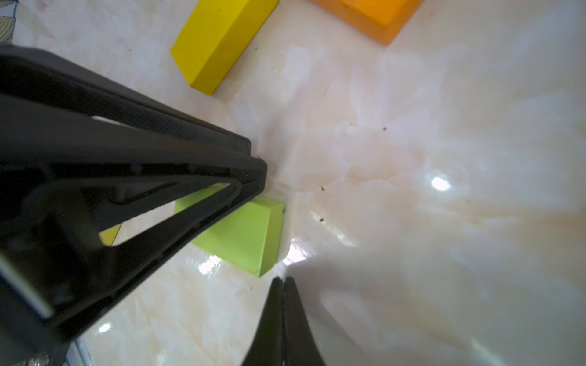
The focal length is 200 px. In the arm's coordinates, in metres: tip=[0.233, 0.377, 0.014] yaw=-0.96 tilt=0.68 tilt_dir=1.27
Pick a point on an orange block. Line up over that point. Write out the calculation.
Orange block: at (379, 18)
Going straight down, the gripper lands at: (291, 290)
Gap right in the picture: about 0.041 m
Gap up in the picture: about 0.100 m
Picture right, in the arm's axes = (cos(yaw), sin(yaw)) = (cos(-0.96), sin(-0.96)) = (0.574, -0.819)
Picture up, in the arm's axes = (-sin(yaw), cos(yaw)) = (0.819, 0.574)
Move = gap right * picture right + gap up * picture up = 0.041 * (0.574, -0.819) + 0.100 * (0.819, 0.574) = (0.105, 0.024) m
New position = tip + move = (0.233, 0.377) + (0.105, 0.024) = (0.338, 0.401) m
Distance to move = sqrt(0.105^2 + 0.024^2) = 0.108 m
Lined up before moving (within 0.02 m)? 0.108 >= 0.02, so no
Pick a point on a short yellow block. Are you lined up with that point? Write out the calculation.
Short yellow block: at (222, 24)
Going straight down, the gripper lands at: (291, 290)
Gap right in the picture: about -0.030 m
Gap up in the picture: about 0.120 m
Picture right, in the arm's axes = (cos(yaw), sin(yaw)) = (cos(-0.96), sin(-0.96)) = (0.574, -0.819)
Picture up, in the arm's axes = (-sin(yaw), cos(yaw)) = (0.819, 0.574)
Move = gap right * picture right + gap up * picture up = -0.030 * (0.574, -0.819) + 0.120 * (0.819, 0.574) = (0.081, 0.093) m
New position = tip + move = (0.233, 0.377) + (0.081, 0.093) = (0.314, 0.470) m
Distance to move = sqrt(0.081^2 + 0.093^2) = 0.123 m
Lined up (within 0.02 m)? 0.123 >= 0.02, so no
